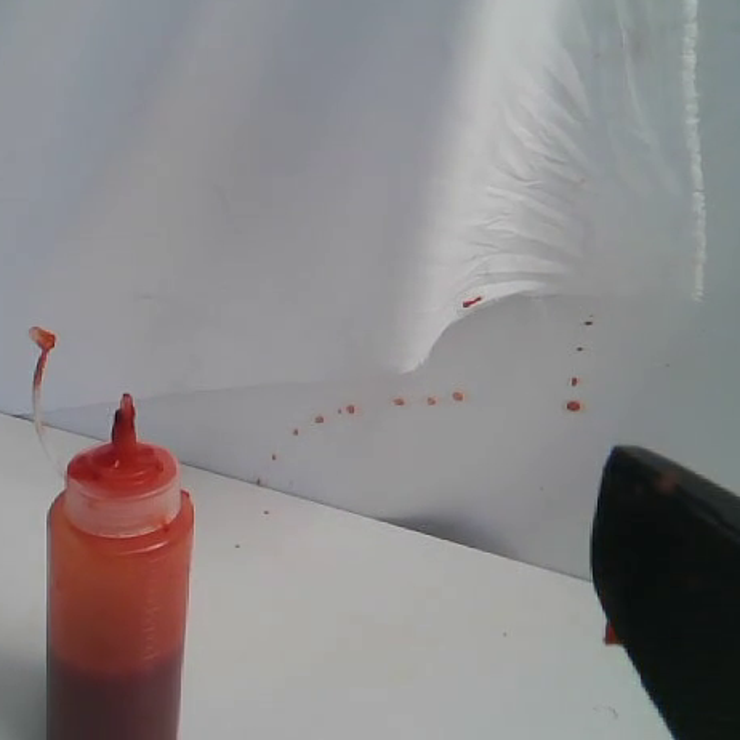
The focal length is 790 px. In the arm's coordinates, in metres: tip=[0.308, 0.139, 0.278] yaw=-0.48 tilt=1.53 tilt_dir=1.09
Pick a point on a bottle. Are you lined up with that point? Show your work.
Bottle: at (119, 598)
Going straight down, the gripper lands: below the image
Error right in the image ≈ -0.043 m
Error up in the image ≈ 0.188 m
Image right, in the arm's axes = (cos(yaw), sin(yaw)) = (cos(-0.48), sin(-0.48)) = (0.887, -0.462)
Image up, in the arm's axes = (-sin(yaw), cos(yaw)) = (0.462, 0.887)
Move = error right × image right + error up × image up = -0.043 × (0.887, -0.462) + 0.188 × (0.462, 0.887) = (0.049, 0.187) m
Target = tip + move = (0.308, 0.139) + (0.049, 0.187) = (0.357, 0.326) m
Length of the move = √(0.049² + 0.187²) = 0.193 m
Lined up (within 0.02 m)? 0.193 ≥ 0.02, so no
